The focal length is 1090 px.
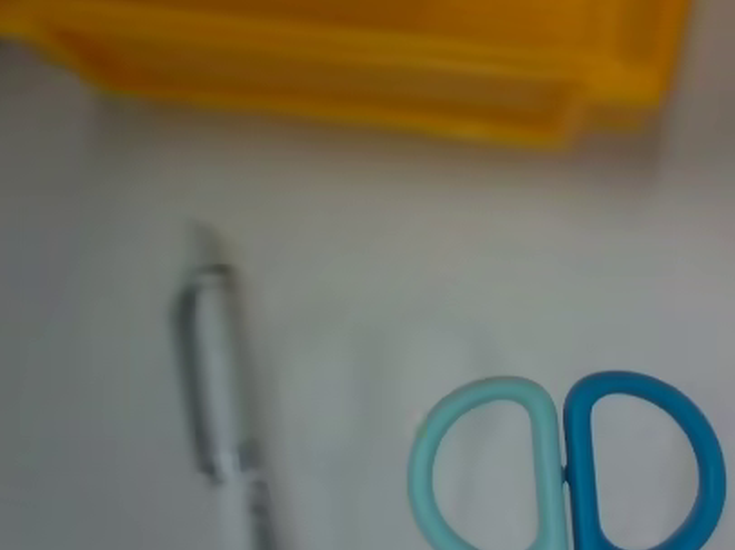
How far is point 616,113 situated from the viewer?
267mm

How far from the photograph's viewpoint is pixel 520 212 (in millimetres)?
265

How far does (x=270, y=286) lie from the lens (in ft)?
0.88

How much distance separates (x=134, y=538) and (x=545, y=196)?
0.420 ft

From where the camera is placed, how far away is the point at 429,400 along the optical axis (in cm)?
25.8

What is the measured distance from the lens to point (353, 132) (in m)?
0.27

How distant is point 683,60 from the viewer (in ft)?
0.89

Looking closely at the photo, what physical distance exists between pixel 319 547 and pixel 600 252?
0.313 feet

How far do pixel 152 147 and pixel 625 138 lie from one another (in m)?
0.12

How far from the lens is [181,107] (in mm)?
280

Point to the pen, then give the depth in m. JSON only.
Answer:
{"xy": [230, 438], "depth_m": 0.262}

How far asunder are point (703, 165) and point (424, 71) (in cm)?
8.1

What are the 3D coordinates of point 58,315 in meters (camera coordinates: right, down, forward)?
(-0.077, 0.010, 0.272)

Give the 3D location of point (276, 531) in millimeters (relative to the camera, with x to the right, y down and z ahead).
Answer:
(-21, 60, 254)

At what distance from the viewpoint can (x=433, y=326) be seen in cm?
26.2
